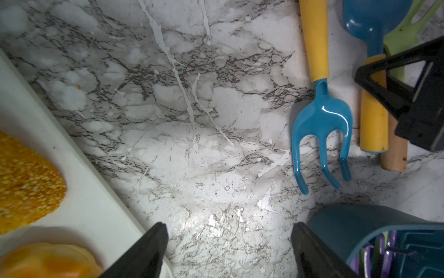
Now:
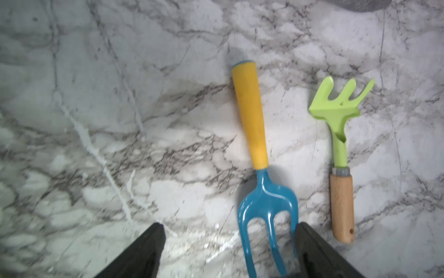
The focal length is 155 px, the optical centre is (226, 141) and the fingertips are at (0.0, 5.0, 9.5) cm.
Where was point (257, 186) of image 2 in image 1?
[314, 100]
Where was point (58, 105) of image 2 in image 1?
out of view
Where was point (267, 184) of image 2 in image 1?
[324, 100]
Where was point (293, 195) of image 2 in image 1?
[349, 113]
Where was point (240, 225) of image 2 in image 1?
[293, 141]
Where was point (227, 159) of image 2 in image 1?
[284, 74]
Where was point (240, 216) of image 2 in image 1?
[293, 132]
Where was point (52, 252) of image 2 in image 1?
[125, 142]
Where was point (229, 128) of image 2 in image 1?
[288, 42]
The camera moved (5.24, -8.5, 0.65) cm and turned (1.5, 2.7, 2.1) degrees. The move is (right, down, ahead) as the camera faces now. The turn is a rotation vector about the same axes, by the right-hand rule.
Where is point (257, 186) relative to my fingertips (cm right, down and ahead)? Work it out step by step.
In image 1: (314, 100)
Lens distortion: small
Corrected for the turn = (314, 100) rotated by (-1.5, -2.7, -2.1) degrees = (303, 102)
Parallax in y = 102 − 186 = -84 px
Pixels from centre = 102 − 141 = -39 px
Depth = (focal length × move down − pixels from centre × move ahead) / parallax = (155 × (-8.5) − (-39) × 0.65) / (-84) = (-1317.5 − (-25.35)) / (-84) = -1292.15 / (-84) = 15.4 cm
Right of the camera ≈ 3.1 cm
Down from the camera ≈ 4.2 cm
From the fingertips = (right, down, depth) − fingertips = (3.1, 4.2, 15.4) − (0.0, 5.0, 9.5) = (3.1, -0.8, 5.9) cm
Between the fingers? no
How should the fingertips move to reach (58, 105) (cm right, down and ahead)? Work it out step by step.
In image 1: out of view, so can't triangulate
Estimated depth ≈ 13.2 cm
Right of the camera ≈ -14.3 cm
Down from the camera ≈ -2.9 cm
From the fingertips = (right, down, depth) − fingertips = (-14.3, -2.9, 13.2) − (0.0, 5.0, 9.5) = (-14.3, -7.9, 3.7) cm
Between the fingers? no
